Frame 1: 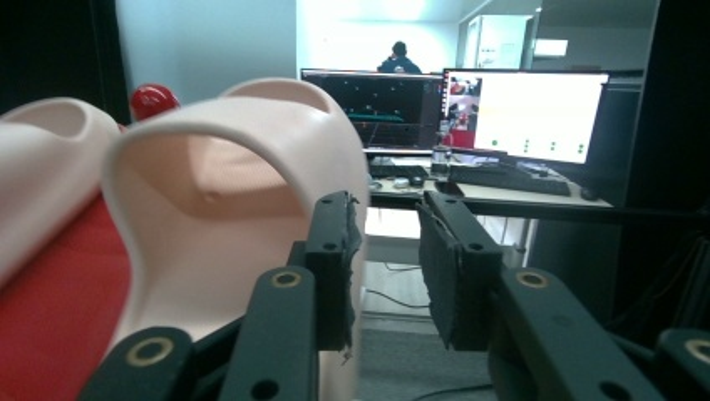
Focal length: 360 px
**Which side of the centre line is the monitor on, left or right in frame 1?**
right

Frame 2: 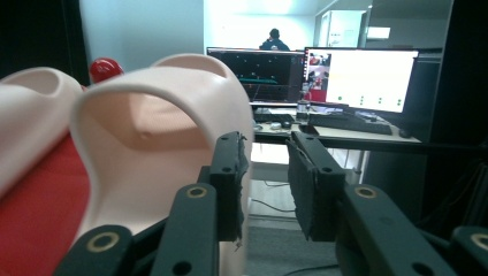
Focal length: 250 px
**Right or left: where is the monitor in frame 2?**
right

